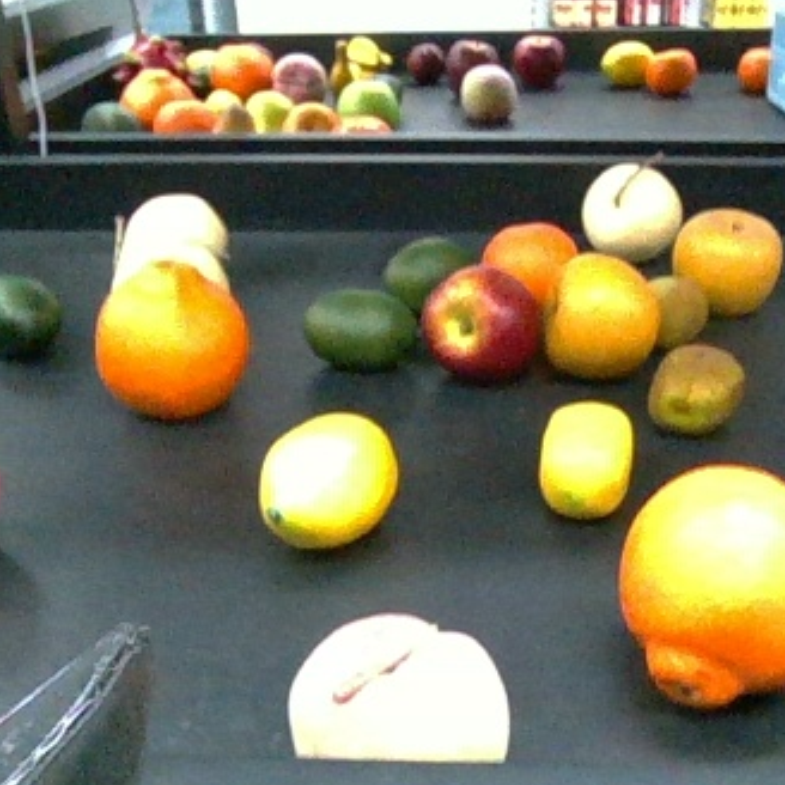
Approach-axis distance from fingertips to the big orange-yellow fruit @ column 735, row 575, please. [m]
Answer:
0.225 m
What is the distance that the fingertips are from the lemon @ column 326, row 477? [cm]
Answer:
39.9 cm
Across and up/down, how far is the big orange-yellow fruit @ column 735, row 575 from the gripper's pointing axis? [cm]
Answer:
Right 10.1 cm and down 16.2 cm
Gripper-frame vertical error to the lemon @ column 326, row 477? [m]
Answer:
Down 0.190 m
